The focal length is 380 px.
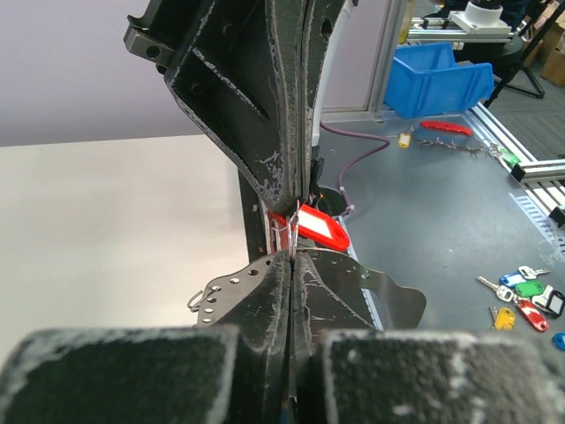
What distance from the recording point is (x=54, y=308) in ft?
1.68

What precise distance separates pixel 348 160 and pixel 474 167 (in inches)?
10.16

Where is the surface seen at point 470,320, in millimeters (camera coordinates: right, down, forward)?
(258, 149, 509)

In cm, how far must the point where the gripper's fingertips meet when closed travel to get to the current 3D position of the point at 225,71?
8.6

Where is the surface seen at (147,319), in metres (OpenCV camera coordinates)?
(-0.177, 0.142, 0.506)

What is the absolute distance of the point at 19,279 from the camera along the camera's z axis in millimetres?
542

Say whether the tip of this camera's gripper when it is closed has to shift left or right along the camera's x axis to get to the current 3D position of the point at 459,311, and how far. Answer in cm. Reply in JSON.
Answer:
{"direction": "right", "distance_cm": 24.4}

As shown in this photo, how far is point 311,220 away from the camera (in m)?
0.17

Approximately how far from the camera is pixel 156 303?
1.715 ft

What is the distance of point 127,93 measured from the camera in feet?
2.56

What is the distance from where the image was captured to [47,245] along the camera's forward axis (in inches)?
23.08

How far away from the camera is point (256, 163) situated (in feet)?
0.52

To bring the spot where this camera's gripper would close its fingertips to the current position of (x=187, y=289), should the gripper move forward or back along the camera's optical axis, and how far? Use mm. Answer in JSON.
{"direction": "forward", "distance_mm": 390}

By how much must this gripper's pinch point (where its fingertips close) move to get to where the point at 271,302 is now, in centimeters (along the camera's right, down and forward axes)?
(-0.7, 0.4, -5.5)

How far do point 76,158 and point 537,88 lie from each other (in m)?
3.29

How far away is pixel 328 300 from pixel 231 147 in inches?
3.65

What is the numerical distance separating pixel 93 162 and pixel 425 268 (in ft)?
2.04

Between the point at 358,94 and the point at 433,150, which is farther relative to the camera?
the point at 358,94

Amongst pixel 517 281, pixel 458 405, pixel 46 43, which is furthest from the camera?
pixel 46 43

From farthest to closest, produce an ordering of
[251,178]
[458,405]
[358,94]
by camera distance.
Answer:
[358,94]
[251,178]
[458,405]

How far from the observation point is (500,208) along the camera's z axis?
2.202 ft

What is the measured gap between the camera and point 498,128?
2.811ft

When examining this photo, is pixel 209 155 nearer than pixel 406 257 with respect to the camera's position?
No

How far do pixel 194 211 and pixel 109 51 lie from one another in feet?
1.16

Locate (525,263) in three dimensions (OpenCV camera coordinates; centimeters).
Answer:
(38.5, 8.2, 58.1)

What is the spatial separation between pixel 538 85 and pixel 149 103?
3.17 metres

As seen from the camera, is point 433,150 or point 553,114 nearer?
point 433,150
